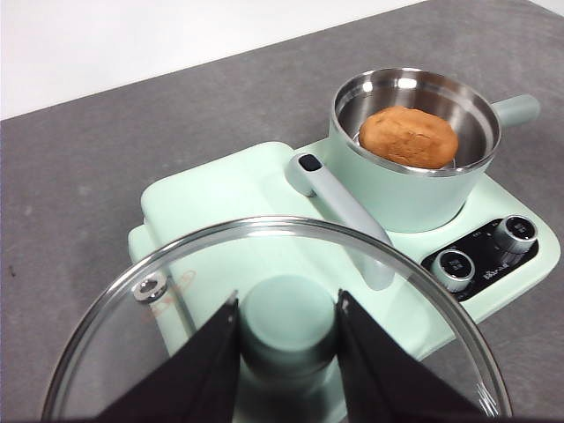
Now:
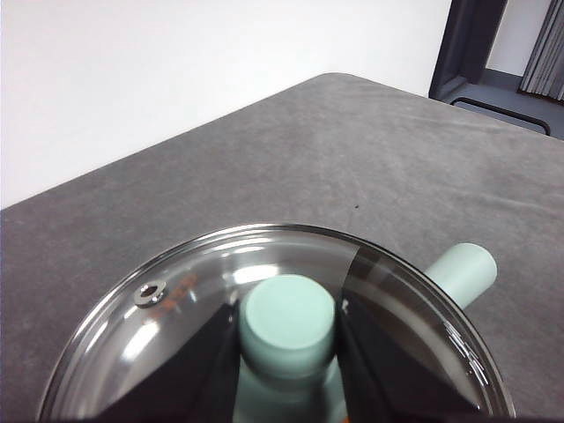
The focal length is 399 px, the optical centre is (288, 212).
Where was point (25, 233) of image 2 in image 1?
[256, 68]
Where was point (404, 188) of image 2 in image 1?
[515, 85]
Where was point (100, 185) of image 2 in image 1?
[297, 48]
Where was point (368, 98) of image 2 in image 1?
[514, 13]
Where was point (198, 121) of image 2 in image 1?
[366, 13]
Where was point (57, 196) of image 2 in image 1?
[272, 51]
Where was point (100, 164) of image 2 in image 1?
[297, 34]
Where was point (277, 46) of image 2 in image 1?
out of view
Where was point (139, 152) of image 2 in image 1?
[322, 30]
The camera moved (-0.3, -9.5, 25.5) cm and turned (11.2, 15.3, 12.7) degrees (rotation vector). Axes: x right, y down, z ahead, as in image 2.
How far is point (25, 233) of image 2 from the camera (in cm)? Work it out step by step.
Same point in image 1: (256, 68)
Lens distortion: small
With the camera's turn undone = (256, 68) rotated by (-11.2, -15.3, -12.7) degrees = (125, 167)
Disparity in x = 125 - 25 = 100 px
Pixels from centre = 125 - 288 = -163 px
Depth = (focal length * move right - pixels from centre * move ahead) / disparity = (399 * (-0.3) - (-163) * 25.5) / 100 = (-119.7 - (-4156.5)) / 100 = 4036.8 / 100 = 40.4 cm
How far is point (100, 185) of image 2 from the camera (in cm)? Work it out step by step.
Same point in image 1: (297, 48)
Lens distortion: small
With the camera's turn undone = (297, 48) rotated by (-11.2, -15.3, -12.7) degrees = (164, 142)
Disparity in x = 164 - 100 = 64 px
Pixels from centre = 164 - 288 = -124 px
Depth = (focal length * move right - pixels from centre * move ahead) / disparity = (399 * (-0.3) - (-124) * 25.5) / 64 = (-119.7 - (-3162)) / 64 = 3042.3 / 64 = 47.5 cm
